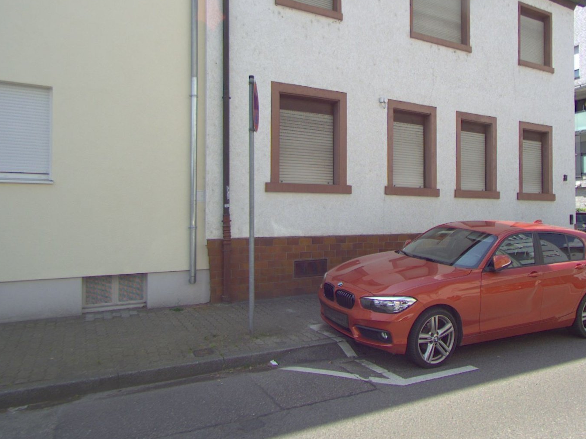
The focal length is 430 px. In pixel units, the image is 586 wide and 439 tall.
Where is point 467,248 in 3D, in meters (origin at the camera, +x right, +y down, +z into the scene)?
(2.60, 0.41, 6.27)

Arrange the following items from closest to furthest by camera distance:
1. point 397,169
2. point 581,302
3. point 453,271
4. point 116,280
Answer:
point 453,271 → point 581,302 → point 116,280 → point 397,169

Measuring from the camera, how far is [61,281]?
20.0ft

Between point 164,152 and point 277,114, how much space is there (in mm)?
2086

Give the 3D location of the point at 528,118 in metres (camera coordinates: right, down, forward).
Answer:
(5.90, -2.44, 10.40)

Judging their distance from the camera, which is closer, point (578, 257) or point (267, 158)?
point (578, 257)

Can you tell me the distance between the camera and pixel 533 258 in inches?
204

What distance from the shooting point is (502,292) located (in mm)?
4817

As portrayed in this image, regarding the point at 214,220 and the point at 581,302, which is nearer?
the point at 581,302

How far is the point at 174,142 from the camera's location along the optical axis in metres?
6.72

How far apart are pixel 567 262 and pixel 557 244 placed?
1.15ft

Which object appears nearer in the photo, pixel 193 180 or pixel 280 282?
pixel 193 180

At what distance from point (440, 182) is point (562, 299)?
4.13 metres

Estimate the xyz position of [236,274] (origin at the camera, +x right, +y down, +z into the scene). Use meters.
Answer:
(-0.93, 0.87, 7.06)

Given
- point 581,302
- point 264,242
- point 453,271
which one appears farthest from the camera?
point 264,242

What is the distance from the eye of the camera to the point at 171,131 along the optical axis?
22.0 ft

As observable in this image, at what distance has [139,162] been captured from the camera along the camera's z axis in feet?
21.4

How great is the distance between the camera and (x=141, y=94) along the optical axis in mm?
6531

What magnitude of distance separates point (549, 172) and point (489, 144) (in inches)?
94.0

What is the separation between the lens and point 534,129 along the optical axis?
10.5 meters

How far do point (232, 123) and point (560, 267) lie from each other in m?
5.15

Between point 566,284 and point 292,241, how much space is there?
414 centimetres

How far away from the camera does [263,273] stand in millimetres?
7217
